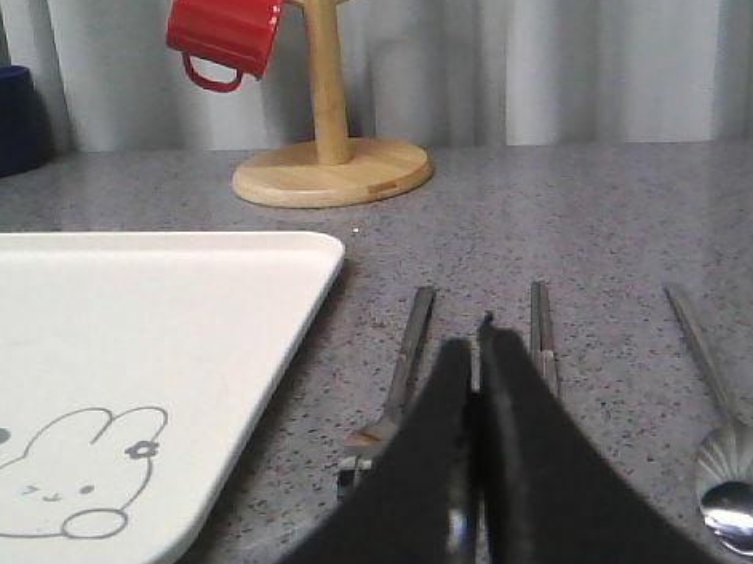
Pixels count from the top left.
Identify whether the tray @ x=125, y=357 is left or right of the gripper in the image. left
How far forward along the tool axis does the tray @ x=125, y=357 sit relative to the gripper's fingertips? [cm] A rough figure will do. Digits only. 20
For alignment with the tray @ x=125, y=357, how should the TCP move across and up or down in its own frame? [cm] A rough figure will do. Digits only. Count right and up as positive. (-16, -13)
